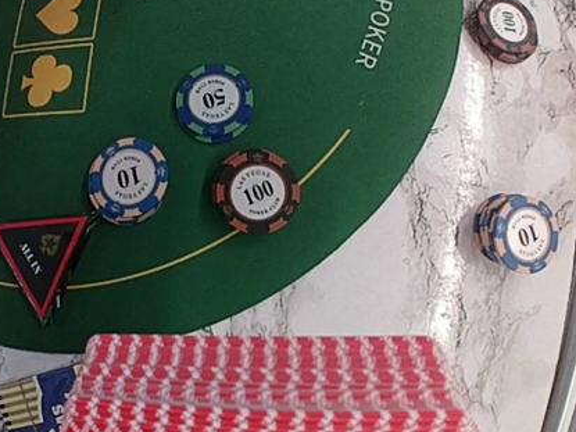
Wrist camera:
* **distance from camera to pixel (154, 306):** 234 millimeters
* **pixel (154, 236) observed depth:** 237 millimeters
* **pixel (39, 7) depth (from camera):** 244 millimeters
* **pixel (15, 231) depth value:** 224 millimeters
